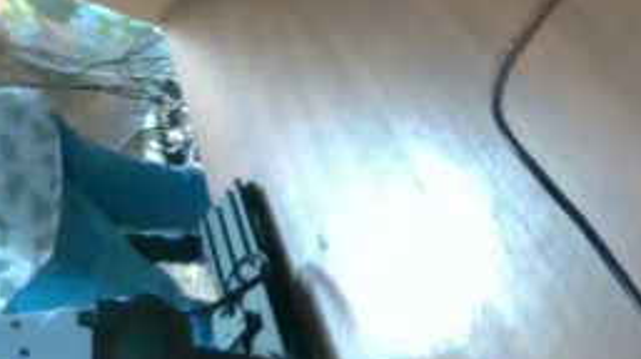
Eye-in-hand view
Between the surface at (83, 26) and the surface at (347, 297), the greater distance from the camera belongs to the surface at (83, 26).
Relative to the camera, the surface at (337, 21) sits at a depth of 65 cm.
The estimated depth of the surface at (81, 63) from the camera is 270 cm.
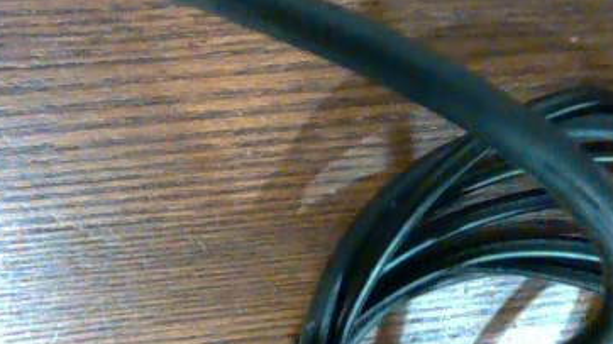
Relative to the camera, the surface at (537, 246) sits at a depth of 9 cm.
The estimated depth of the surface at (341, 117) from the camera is 8 cm.
